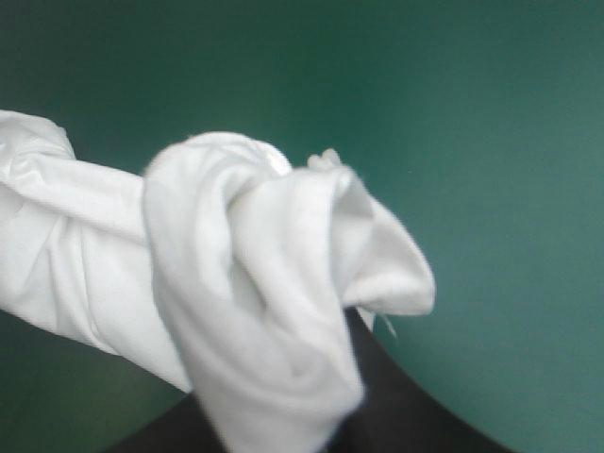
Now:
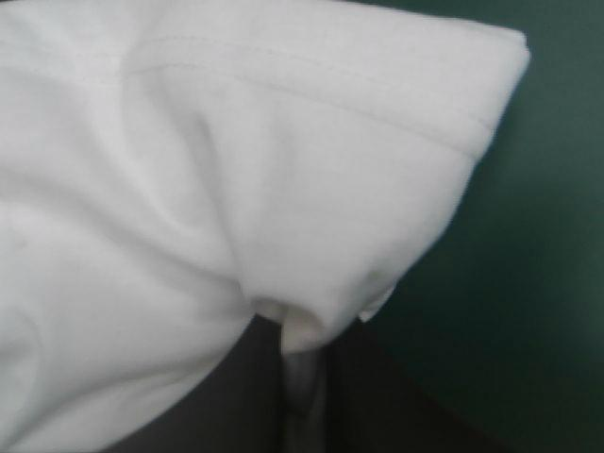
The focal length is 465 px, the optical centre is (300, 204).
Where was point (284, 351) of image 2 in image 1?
on the gripper
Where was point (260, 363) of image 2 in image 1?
on the gripper
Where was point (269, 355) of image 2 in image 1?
on the gripper
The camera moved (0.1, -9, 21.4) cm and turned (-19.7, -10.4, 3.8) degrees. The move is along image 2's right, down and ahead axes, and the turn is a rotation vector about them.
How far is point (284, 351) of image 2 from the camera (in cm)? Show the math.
In image 1: it moves with the camera, so can't triangulate
Estimated depth: about 9.2 cm
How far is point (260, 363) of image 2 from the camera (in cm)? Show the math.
In image 1: it moves with the camera, so can't triangulate
Estimated depth: about 8.4 cm
